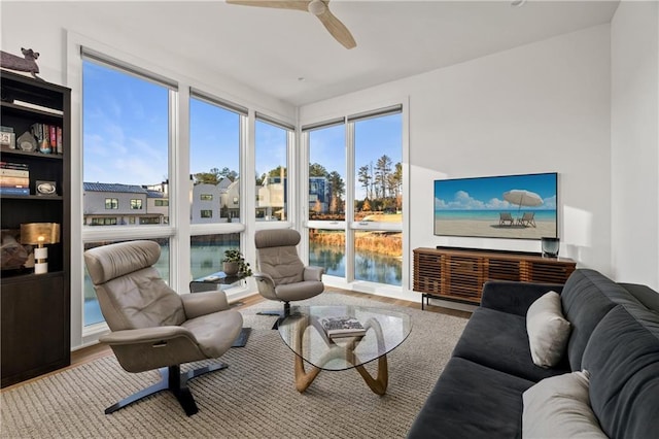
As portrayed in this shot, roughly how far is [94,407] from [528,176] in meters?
4.33

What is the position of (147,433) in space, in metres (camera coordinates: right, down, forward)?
(-1.01, 1.19, 1.72)

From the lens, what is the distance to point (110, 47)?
3012 mm

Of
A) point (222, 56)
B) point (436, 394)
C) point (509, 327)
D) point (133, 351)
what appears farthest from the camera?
point (222, 56)

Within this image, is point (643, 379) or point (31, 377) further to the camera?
point (31, 377)

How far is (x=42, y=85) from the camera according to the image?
7.70 feet

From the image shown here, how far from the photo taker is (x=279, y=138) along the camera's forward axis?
526cm

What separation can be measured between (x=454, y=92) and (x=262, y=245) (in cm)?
309

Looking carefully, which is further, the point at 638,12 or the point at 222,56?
the point at 222,56

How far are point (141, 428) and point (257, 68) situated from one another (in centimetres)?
379

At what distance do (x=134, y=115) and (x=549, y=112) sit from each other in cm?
451

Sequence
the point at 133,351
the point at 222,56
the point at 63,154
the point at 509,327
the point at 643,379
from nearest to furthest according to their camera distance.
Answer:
the point at 643,379 < the point at 133,351 < the point at 509,327 < the point at 63,154 < the point at 222,56

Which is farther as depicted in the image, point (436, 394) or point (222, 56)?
point (222, 56)

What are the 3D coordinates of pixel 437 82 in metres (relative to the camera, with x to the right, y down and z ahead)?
(1.41, -1.79, 4.04)

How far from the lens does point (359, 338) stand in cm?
210

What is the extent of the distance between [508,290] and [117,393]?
2944mm

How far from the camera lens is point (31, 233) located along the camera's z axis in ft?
7.59

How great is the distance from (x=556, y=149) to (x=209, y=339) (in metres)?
3.79

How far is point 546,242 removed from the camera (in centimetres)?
321

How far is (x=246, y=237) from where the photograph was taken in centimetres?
459

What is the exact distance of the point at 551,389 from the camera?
1.18 metres

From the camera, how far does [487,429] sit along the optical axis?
114 cm

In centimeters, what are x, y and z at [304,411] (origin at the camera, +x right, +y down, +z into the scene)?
(-15, 118, 189)
